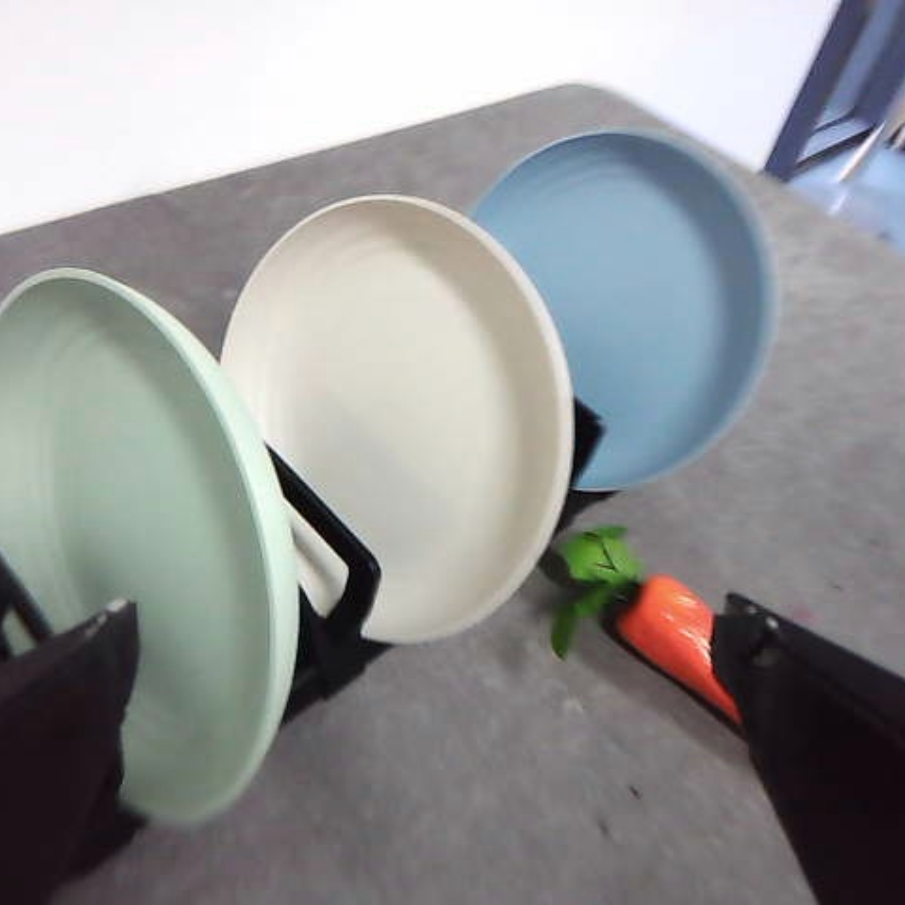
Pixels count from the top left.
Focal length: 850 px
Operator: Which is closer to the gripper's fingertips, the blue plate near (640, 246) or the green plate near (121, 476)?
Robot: the green plate
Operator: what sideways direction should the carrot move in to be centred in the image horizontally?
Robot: left
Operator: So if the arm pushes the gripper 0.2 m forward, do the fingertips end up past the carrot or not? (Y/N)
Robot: N
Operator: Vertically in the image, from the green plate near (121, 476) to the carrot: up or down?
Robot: down
